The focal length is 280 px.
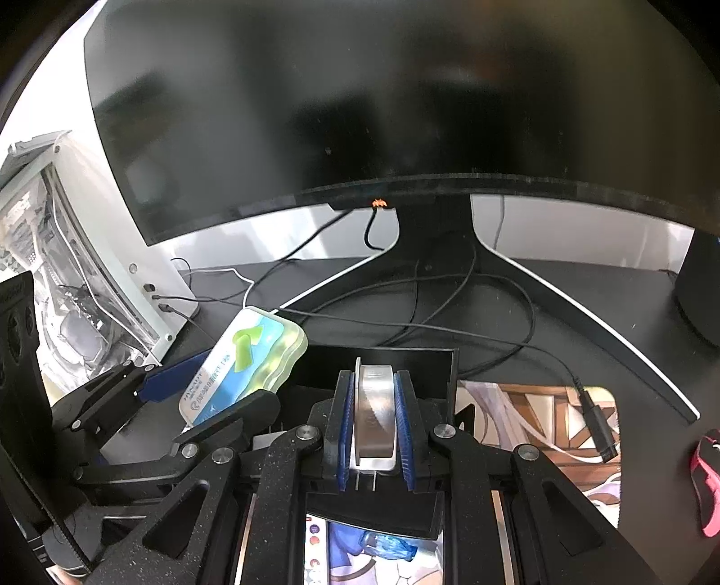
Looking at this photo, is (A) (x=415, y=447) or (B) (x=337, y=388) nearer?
(A) (x=415, y=447)

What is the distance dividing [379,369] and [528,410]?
157 mm

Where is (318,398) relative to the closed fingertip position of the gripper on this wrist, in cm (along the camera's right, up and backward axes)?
(-5.3, -4.6, -12.2)

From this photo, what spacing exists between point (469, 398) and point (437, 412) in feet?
0.473

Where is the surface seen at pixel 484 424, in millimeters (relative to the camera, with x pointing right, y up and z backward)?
(91, -92, -199)

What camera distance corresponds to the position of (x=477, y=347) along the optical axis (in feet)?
0.842

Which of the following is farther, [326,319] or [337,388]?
[326,319]

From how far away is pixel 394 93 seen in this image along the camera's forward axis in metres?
0.101

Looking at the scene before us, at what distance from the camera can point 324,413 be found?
0.096 metres

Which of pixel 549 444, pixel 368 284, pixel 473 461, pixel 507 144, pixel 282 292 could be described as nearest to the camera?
pixel 473 461

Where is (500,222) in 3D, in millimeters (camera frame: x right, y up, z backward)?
(194, 137, -376)

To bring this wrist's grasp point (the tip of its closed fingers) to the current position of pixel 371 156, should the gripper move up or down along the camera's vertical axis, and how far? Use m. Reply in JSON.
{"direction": "up", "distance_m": 0.118}

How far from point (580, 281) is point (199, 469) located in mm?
391

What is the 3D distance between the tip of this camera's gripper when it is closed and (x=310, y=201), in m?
0.117

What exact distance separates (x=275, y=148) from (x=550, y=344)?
0.287 metres

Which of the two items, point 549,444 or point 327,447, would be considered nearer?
point 327,447

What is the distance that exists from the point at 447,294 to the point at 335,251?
377 millimetres

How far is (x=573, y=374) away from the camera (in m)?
0.195

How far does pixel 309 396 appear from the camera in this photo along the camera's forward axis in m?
0.255

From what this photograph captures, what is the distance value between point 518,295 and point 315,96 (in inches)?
11.13

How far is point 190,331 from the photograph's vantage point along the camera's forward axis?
1.283ft

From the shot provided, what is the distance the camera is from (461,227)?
0.299 m

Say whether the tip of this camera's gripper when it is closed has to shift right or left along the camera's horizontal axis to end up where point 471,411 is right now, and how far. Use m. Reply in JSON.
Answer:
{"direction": "right", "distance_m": 0.060}

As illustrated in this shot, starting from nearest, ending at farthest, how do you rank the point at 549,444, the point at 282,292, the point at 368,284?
the point at 549,444 → the point at 368,284 → the point at 282,292

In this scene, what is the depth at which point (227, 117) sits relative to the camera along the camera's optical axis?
0.125 m

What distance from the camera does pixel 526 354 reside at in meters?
0.235

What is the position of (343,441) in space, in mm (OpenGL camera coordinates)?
(-9, -41, -80)
